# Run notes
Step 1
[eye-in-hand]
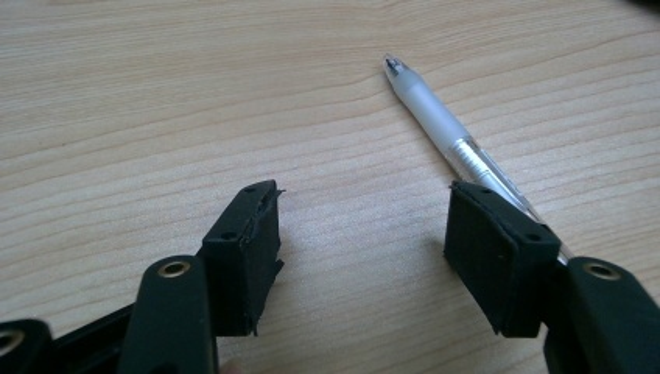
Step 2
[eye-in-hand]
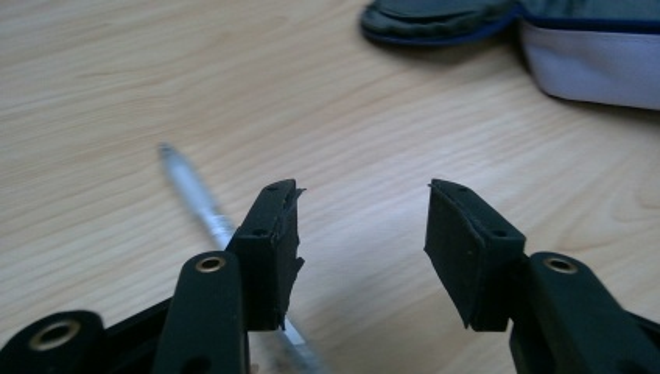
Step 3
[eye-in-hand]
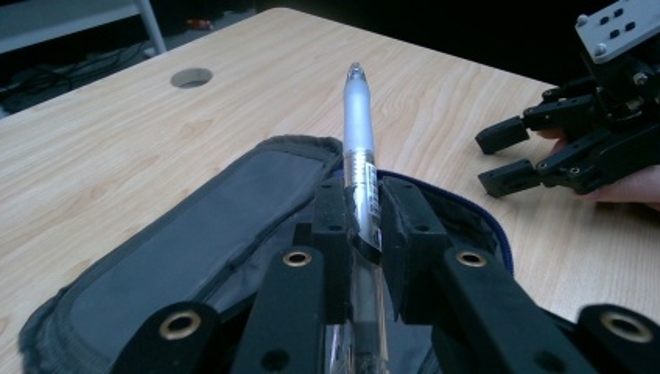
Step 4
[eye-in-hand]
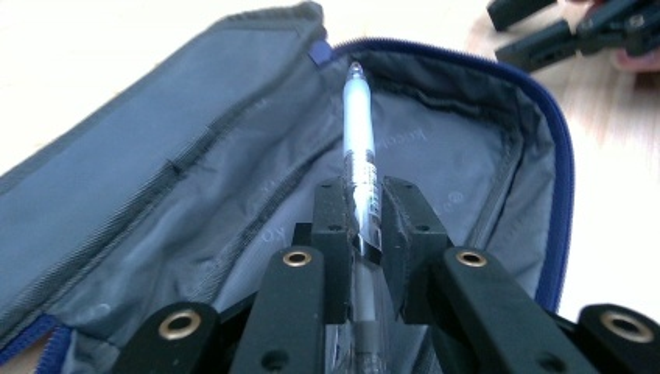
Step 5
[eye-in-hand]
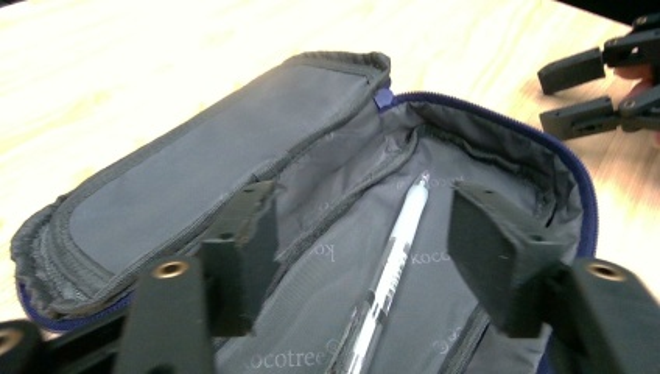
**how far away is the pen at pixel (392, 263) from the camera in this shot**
175 mm

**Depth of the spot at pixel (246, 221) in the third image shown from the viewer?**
220 mm

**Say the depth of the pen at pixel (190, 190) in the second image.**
160 mm

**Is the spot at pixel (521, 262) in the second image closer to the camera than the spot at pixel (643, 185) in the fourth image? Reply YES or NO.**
YES

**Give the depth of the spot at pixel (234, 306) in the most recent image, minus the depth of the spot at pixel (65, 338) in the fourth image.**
-35 mm

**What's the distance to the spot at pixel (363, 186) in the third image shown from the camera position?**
104 mm

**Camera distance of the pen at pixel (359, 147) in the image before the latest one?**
117 mm

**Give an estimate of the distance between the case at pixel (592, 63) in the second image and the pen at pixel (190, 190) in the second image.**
212 mm

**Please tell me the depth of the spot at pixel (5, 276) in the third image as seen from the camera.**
228 mm

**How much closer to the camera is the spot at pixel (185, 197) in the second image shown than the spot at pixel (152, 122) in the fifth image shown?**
78 mm

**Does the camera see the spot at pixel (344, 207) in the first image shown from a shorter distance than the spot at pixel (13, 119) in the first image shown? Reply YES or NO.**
YES

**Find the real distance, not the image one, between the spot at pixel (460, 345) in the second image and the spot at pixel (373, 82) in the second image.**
144 mm

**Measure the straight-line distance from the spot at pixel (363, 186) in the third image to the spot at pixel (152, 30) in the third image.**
1945 mm

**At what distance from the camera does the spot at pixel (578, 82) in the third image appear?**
266 mm

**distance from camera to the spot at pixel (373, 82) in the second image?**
200 mm

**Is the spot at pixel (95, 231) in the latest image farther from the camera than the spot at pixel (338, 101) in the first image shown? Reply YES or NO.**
YES

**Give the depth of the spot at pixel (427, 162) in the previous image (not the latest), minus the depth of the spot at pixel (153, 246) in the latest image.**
30 mm

